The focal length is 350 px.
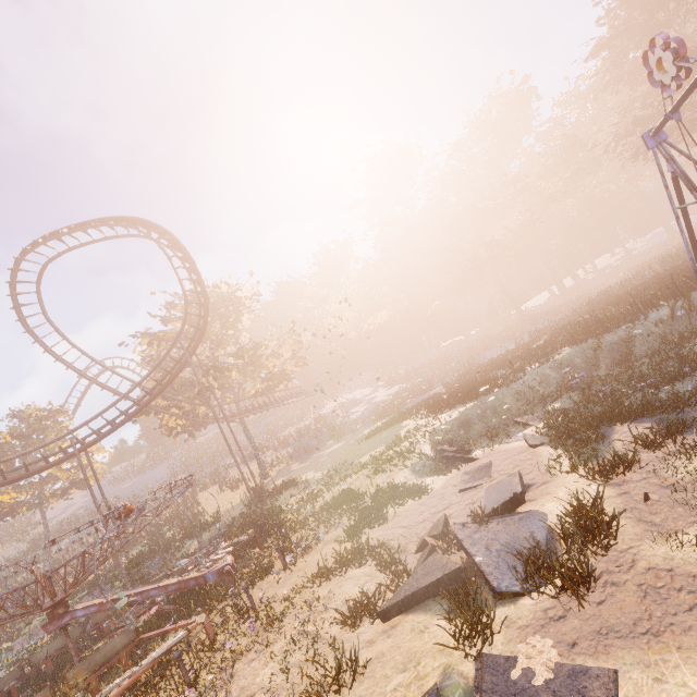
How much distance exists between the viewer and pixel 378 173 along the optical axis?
7162cm

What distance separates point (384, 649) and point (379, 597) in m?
1.48

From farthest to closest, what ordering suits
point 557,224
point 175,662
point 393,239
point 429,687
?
1. point 557,224
2. point 393,239
3. point 175,662
4. point 429,687

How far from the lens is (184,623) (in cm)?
876

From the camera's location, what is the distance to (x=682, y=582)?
4.27m

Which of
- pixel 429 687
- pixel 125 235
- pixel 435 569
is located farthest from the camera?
pixel 125 235

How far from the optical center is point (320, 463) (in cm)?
2703

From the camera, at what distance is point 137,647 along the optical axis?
10.6 metres

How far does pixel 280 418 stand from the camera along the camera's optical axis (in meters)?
64.5

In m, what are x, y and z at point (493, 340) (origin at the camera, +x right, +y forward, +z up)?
(21.02, 50.38, 1.18)

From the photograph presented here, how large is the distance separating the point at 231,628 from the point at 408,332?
64.1 m

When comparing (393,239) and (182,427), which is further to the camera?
(393,239)

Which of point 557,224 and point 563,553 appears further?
point 557,224

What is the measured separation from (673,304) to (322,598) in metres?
16.5

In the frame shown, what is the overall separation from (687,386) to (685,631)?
7756mm

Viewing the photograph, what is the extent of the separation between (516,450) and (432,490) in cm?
301

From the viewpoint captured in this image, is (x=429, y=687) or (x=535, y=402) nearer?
(x=429, y=687)

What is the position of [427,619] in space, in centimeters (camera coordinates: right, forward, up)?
(135, 596, -463)

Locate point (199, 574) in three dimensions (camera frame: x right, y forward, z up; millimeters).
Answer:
(-5279, 12375, -8024)

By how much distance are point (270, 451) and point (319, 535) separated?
3302 cm

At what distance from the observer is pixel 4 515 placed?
3027 cm

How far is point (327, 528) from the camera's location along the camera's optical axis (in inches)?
471

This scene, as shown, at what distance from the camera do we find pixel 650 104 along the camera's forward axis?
3288 centimetres
